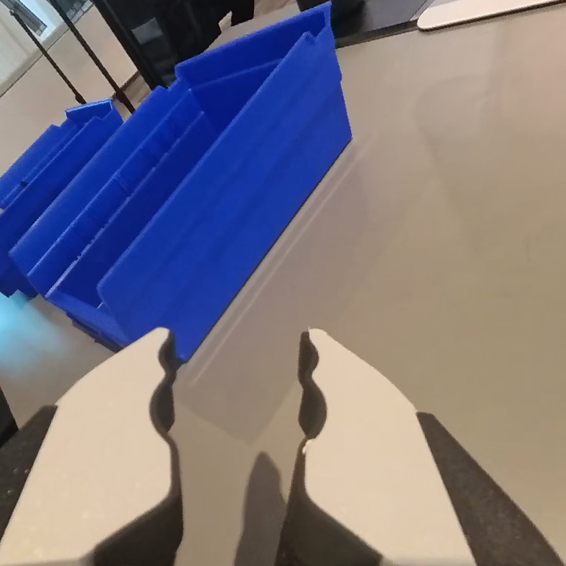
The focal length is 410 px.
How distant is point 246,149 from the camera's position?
317 millimetres

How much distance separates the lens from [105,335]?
329 millimetres

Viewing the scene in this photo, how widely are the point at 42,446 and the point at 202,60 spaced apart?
0.475 m

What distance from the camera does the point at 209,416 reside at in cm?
26.8

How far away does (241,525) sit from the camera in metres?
0.204

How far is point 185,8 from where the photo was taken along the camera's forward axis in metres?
2.261

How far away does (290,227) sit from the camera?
1.235 feet

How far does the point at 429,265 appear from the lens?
27.7 centimetres

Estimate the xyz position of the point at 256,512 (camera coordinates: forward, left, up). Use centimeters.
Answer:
(20.6, 1.5, -12.9)

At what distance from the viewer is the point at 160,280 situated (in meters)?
0.279

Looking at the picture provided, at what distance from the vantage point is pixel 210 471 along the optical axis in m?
0.237

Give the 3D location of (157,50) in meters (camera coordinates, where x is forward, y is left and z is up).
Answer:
(2.499, 0.730, 1.248)

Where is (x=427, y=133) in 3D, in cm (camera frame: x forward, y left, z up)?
(37.5, -11.1, 11.3)

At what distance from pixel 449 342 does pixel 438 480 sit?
169 mm
